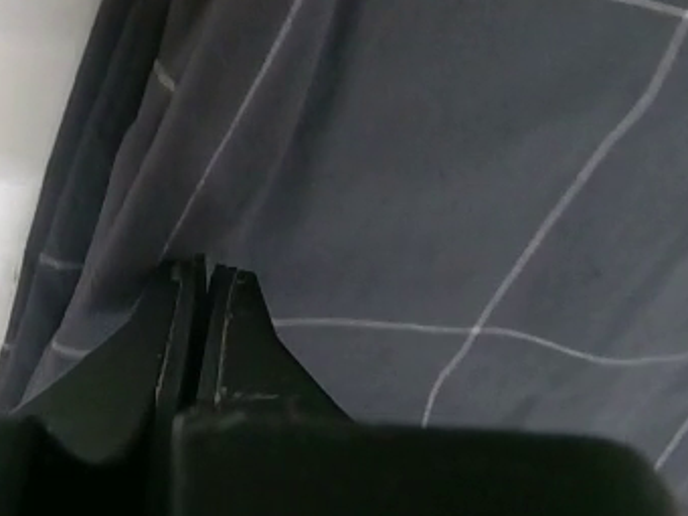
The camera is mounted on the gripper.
**Estimate the true distance between the creased cloth near column 500, row 108 and the spot at pixel column 446, row 35. Answer in centimetres.**
2.1 centimetres

**Estimate the true distance between the spot at pixel column 94, row 282 and the spot at pixel column 19, row 86. Answer in centimetres.**
3.9 centimetres

**Estimate the true distance between the spot at pixel column 543, row 45 and the spot at pixel column 31, row 237. Answer in centimetres.**
10.3 centimetres

**Estimate the true distance between the spot at pixel column 438, row 306 and the spot at pixel column 510, row 391. Answer in centimetres.**
4.5 centimetres

